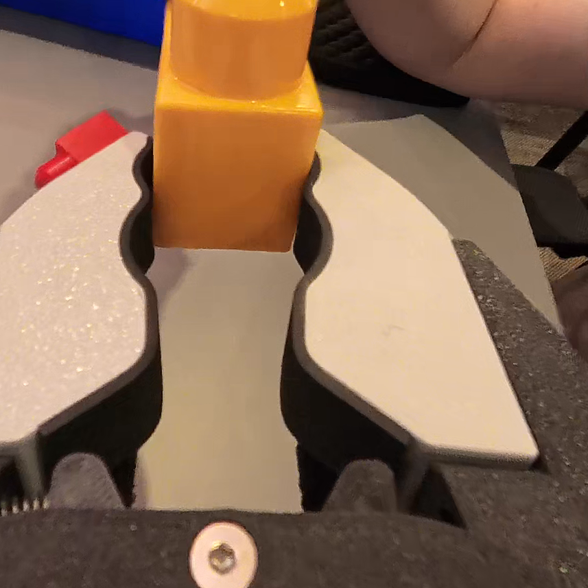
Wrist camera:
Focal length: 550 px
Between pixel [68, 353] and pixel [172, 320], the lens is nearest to pixel [68, 353].
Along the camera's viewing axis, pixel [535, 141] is 162cm out.
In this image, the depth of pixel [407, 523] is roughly 6cm.
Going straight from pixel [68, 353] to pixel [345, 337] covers 4cm.
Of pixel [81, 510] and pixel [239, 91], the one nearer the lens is pixel [81, 510].
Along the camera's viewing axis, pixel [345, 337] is 8cm out.
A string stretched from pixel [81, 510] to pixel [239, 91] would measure 7cm.
